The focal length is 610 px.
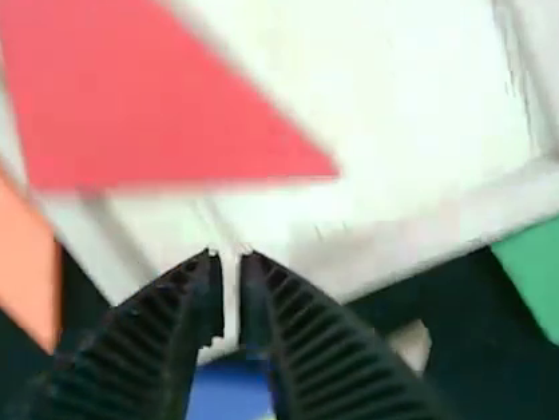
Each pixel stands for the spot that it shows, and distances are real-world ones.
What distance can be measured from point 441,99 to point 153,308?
0.078m

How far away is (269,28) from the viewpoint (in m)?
0.129

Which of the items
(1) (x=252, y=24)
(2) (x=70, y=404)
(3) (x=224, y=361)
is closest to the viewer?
(2) (x=70, y=404)

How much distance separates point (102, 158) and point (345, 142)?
0.185ft

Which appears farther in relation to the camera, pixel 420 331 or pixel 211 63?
pixel 420 331

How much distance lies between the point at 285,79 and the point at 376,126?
0.024m

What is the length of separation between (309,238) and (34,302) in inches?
2.85

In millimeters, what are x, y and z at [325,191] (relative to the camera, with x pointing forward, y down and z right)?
(147, -4, 11)

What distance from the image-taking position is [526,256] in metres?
0.152

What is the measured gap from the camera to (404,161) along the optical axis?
0.472 ft

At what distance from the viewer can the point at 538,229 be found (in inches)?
5.82

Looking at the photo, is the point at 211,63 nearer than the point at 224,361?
Yes

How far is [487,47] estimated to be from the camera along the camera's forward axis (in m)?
0.132

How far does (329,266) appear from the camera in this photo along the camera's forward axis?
6.09 inches

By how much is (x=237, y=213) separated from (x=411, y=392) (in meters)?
0.071

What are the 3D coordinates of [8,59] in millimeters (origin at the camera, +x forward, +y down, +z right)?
(126, -32, -57)

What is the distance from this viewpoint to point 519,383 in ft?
0.619

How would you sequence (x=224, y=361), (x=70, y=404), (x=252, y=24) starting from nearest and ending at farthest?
(x=70, y=404) → (x=252, y=24) → (x=224, y=361)

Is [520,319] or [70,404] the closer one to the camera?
[70,404]

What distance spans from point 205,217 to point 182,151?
1.9 centimetres

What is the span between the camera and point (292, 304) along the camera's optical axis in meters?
0.108

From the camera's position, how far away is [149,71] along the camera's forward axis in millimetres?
129

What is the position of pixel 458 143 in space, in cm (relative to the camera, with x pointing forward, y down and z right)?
(14.2, -1.5, 4.1)
